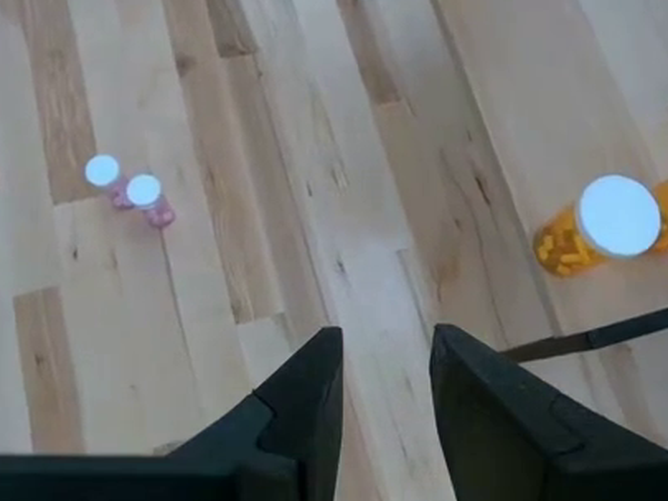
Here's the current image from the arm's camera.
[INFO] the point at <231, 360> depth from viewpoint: 45 cm
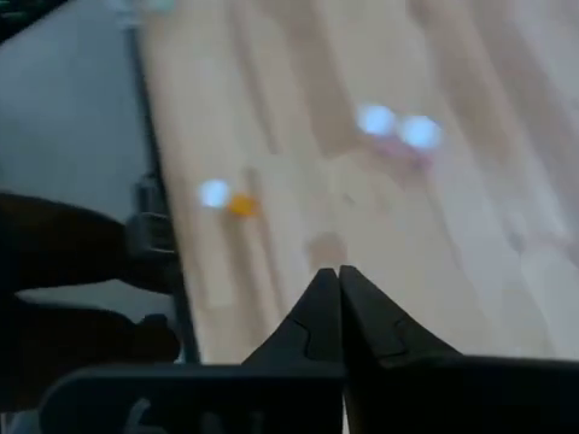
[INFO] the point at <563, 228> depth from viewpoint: 32 cm
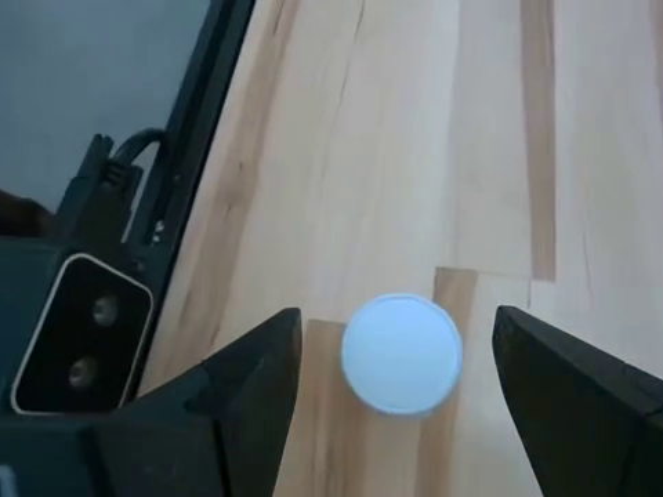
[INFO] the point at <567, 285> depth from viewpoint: 16 cm
